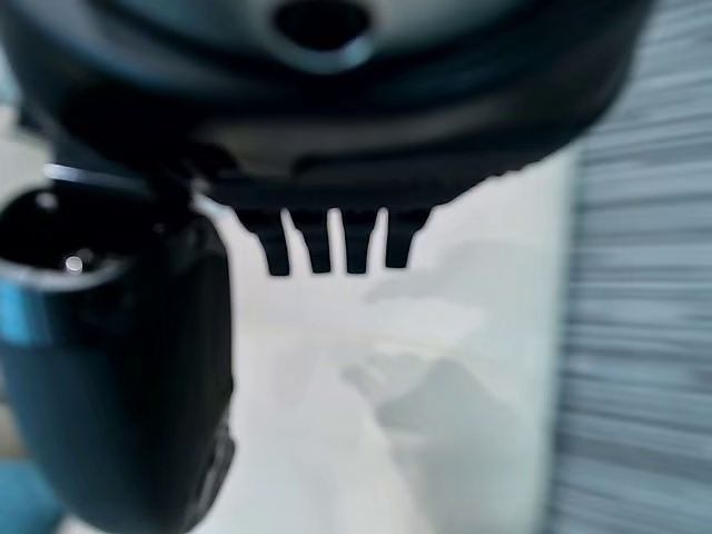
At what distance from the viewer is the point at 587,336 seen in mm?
528

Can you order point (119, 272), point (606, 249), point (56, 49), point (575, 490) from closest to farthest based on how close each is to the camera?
point (56, 49) < point (119, 272) < point (575, 490) < point (606, 249)

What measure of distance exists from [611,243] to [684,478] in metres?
0.35

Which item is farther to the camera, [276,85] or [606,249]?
[606,249]

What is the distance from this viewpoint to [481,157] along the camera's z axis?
0.07 meters

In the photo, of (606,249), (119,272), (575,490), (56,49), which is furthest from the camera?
(606,249)

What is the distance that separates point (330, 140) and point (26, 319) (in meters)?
0.07

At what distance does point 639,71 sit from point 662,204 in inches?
14.07

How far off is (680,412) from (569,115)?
1.869 feet

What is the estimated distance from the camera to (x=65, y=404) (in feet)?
0.24

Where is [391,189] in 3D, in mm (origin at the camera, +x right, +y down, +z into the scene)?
(8, -21, 77)

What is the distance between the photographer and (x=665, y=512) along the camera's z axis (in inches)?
15.56

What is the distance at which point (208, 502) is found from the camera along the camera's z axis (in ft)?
0.33

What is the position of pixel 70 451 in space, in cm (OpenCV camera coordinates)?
(-6.5, 3.9, 7.6)

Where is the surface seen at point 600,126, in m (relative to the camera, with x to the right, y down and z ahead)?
(0.507, -0.315, 0.692)

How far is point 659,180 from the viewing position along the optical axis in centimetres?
57.9

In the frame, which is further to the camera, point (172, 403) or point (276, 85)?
point (172, 403)

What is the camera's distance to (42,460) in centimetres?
8.0

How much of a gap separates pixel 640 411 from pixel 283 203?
587mm

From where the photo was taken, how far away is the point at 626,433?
0.45 meters

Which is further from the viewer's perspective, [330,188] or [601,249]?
[601,249]

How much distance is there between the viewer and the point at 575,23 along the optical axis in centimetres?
5.1

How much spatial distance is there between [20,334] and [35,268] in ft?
0.05
